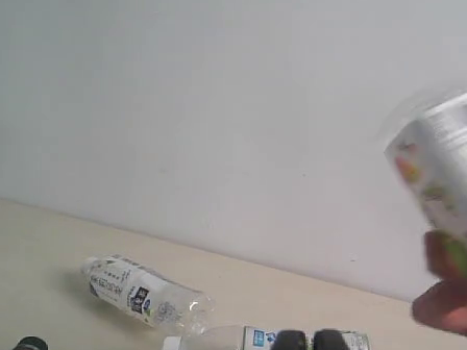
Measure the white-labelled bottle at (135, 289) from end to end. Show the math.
True span ≈ 18.0 cm
Endpoints: (83, 266), (206, 322)
Apparent span = √((206 - 83)² + (322 - 266)²) = 135 px
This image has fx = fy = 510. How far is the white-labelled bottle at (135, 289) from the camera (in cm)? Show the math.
Distance from the camera = focal length × true span / apparent span = 510 × 18.0 / 135 = 68.0 cm
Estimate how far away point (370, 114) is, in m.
0.693
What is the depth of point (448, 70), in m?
0.642
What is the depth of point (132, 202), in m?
0.877
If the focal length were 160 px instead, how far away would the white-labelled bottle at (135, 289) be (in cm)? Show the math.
Distance from the camera = focal length × true span / apparent span = 160 × 18.0 / 135 = 21.3 cm
